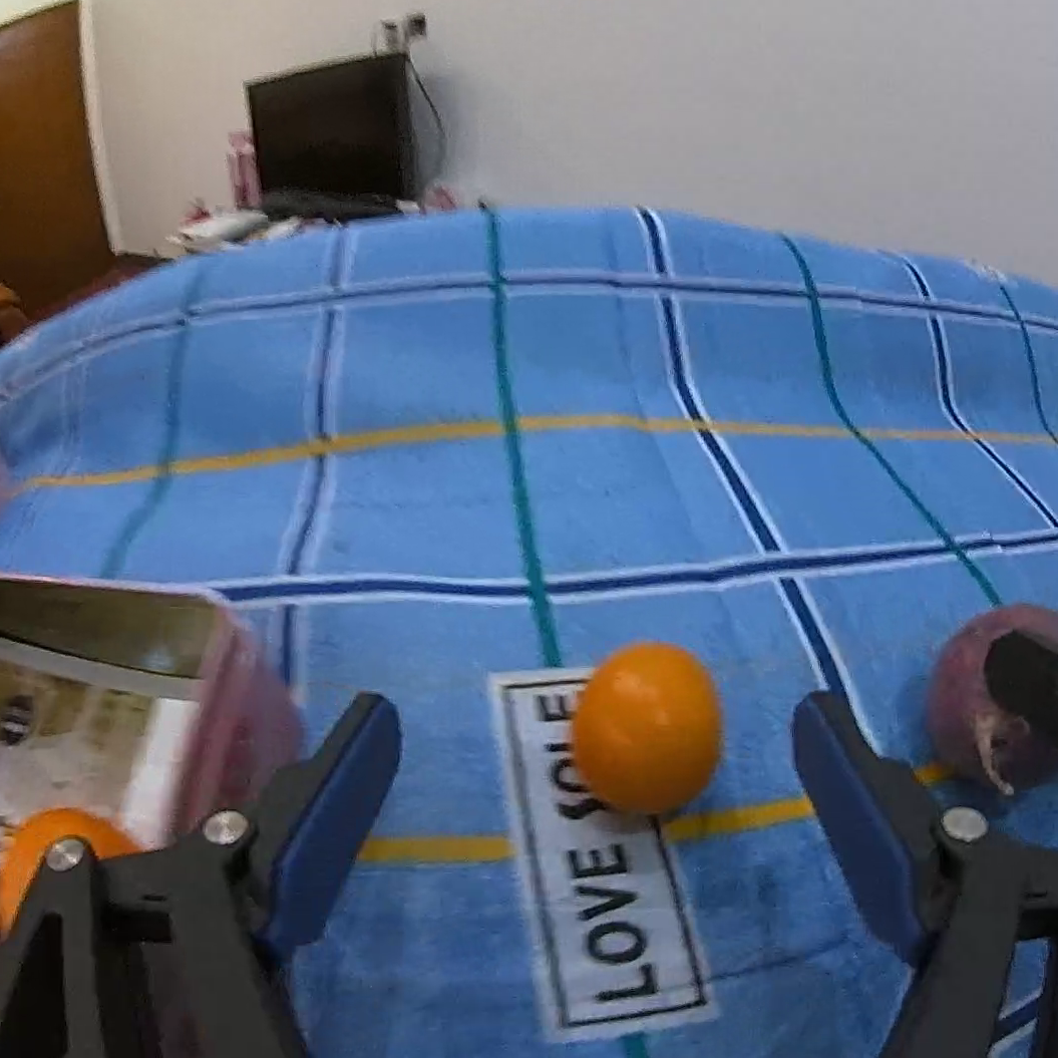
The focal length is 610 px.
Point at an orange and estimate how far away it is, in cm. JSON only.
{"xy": [649, 725], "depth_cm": 12.4}
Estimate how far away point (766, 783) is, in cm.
14.3
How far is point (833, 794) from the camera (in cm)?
9.1
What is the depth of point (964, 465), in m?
0.250
